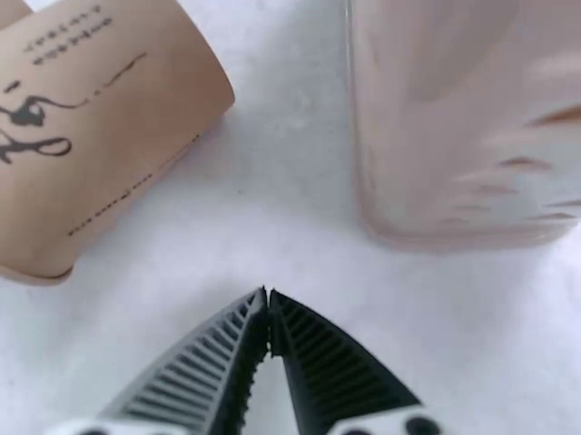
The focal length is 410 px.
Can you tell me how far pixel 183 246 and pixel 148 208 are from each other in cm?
2.5

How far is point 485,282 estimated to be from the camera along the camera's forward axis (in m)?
0.167

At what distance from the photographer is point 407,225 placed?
6.95 inches

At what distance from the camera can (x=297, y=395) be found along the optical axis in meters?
0.096

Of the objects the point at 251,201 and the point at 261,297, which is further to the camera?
the point at 251,201

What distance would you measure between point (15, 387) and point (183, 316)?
85 mm

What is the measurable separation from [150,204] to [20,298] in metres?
0.075

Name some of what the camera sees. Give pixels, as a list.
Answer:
- basket wall (464, 127)

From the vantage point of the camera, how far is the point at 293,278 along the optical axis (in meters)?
0.180

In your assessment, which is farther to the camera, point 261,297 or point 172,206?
point 172,206

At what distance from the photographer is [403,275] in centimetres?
17.3

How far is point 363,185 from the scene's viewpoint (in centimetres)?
18.2

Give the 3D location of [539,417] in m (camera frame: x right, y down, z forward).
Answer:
(0.097, 0.077, 0.154)

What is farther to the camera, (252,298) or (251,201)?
(251,201)

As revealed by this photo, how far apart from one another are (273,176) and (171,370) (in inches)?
4.38

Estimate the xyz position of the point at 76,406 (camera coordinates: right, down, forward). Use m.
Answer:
(-0.089, 0.085, 0.181)

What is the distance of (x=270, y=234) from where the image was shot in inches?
7.34

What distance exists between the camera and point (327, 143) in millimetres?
191
